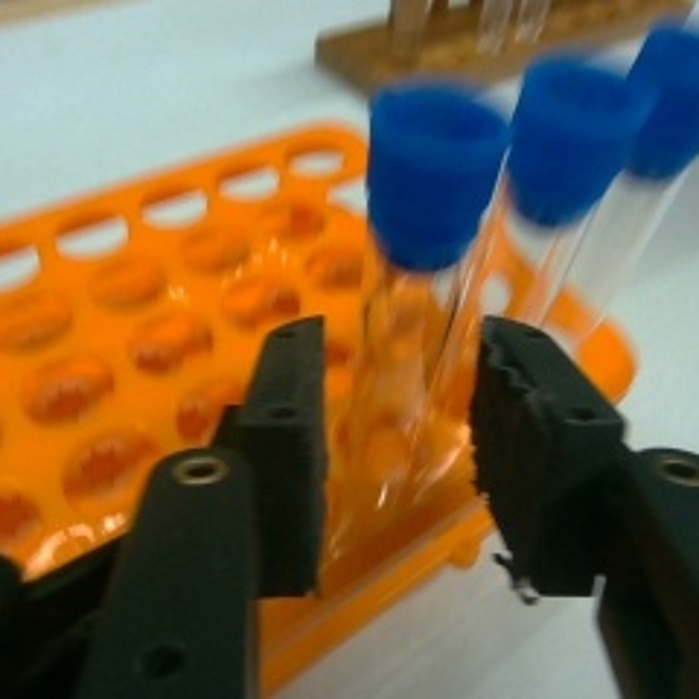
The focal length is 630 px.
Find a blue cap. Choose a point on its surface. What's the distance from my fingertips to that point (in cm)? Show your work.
Where the fingertips would meet: pixel (402, 387), depth ≈ 11.2 cm
Blue cap: pixel (435, 132), depth ≈ 6.9 cm
Forward = object depth - fingertip depth = 6.9 - 11.2 = -4.3 cm
Right of the fingertips ≈ 0.0 cm
Down from the fingertips ≈ -3.1 cm
Straight-line distance = √(forward² + right² + down²) = √((-4.3)² + 0.0² + (-3.1)²) = 5.3 cm
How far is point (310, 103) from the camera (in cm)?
30.5
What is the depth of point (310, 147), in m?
0.19
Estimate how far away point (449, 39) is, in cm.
32.7
